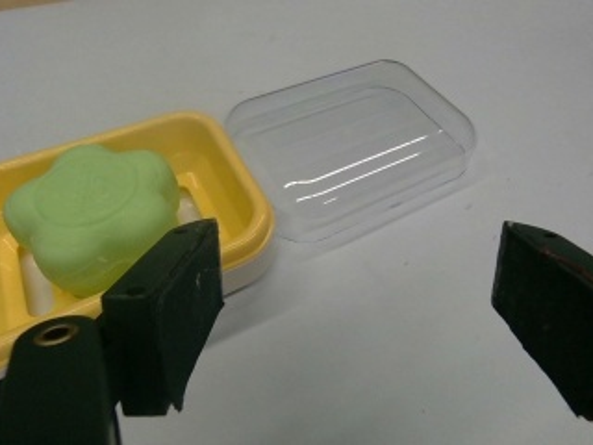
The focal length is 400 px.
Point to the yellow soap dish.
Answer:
(243, 186)

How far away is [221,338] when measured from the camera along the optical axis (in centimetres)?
25.3

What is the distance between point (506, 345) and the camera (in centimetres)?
25.3

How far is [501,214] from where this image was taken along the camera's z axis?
1.039 ft

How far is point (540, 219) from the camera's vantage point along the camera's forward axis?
1.025 ft

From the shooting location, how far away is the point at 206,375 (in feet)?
0.781
